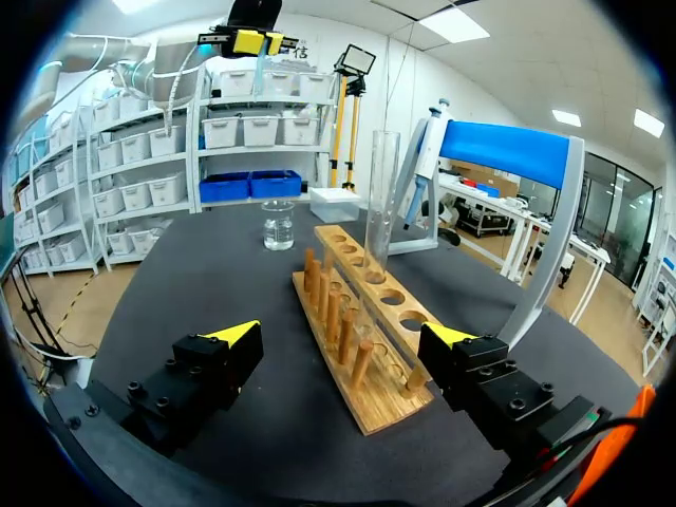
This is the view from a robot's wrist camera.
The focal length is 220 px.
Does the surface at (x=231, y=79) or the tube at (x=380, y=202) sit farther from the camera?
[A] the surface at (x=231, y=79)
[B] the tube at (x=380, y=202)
A
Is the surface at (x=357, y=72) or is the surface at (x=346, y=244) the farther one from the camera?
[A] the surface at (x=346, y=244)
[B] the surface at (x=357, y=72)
B
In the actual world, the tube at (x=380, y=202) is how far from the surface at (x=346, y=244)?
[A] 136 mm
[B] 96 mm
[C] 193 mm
B
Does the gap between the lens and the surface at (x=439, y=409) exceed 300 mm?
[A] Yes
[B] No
B
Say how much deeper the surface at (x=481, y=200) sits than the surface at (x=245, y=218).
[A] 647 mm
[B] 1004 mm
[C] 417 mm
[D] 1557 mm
B
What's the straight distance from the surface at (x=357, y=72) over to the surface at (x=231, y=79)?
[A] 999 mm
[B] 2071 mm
A
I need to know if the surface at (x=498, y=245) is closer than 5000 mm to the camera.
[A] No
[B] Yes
B
